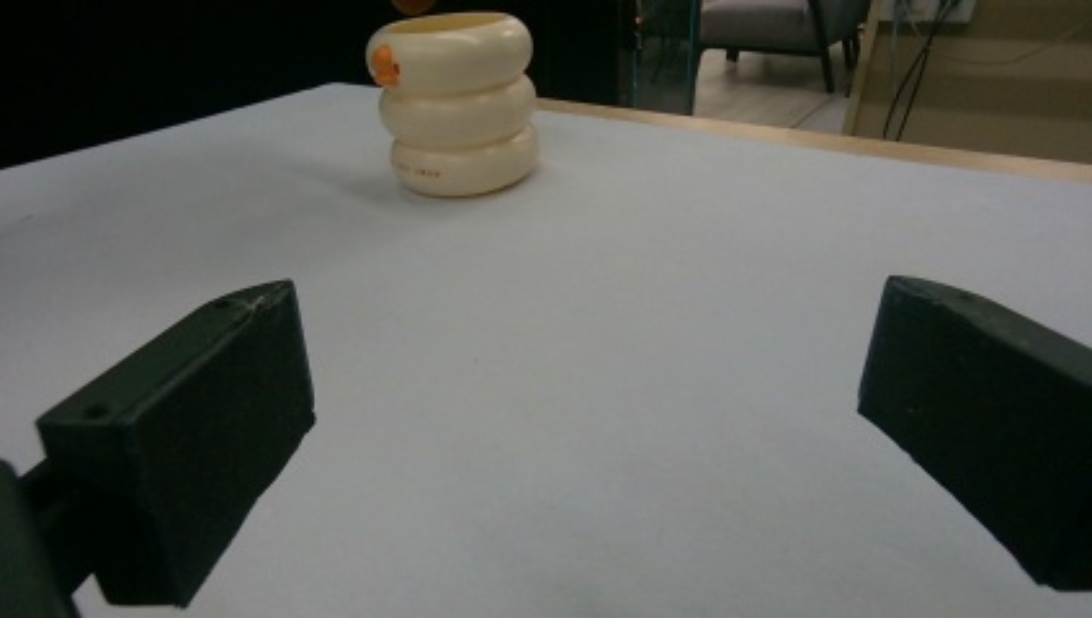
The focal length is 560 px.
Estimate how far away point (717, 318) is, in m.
0.24
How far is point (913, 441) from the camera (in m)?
0.08
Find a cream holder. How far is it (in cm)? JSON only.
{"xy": [459, 104], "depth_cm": 33.4}
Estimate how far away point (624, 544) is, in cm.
15.8
